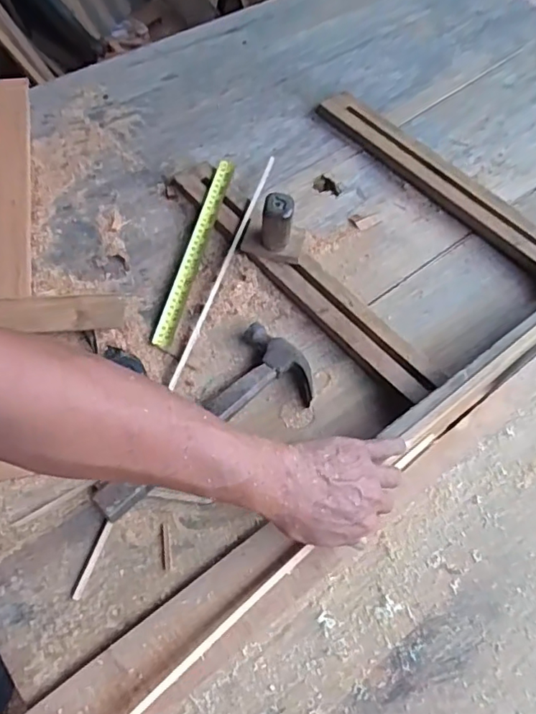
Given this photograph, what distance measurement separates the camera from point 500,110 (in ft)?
3.009

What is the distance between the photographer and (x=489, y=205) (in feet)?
2.581

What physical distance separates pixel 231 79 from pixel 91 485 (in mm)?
715

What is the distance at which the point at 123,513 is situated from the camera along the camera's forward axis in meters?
0.517

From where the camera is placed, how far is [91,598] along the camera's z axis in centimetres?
48.1

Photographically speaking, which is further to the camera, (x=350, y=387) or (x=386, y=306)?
(x=386, y=306)

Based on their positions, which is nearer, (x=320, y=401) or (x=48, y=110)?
(x=320, y=401)

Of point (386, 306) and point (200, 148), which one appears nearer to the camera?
point (386, 306)

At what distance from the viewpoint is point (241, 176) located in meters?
0.796

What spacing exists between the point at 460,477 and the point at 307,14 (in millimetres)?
898

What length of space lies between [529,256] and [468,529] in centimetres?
37.6

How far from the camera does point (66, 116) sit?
2.862ft

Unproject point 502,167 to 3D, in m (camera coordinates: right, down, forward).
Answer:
(0.349, -0.281, 0.843)

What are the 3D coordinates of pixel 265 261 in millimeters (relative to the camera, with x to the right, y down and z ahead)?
(-3, -117, 690)

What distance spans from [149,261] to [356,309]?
267 millimetres

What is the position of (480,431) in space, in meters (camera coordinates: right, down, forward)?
(0.229, 0.081, 0.594)

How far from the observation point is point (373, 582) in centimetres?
50.4

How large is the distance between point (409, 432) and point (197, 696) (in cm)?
29.4

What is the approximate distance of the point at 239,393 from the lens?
0.576m

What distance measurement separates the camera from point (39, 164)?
801 millimetres

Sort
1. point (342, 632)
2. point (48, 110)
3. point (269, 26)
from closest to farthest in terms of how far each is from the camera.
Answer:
1. point (342, 632)
2. point (48, 110)
3. point (269, 26)

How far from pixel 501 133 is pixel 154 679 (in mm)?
885

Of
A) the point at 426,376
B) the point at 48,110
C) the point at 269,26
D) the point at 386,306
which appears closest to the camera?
the point at 426,376
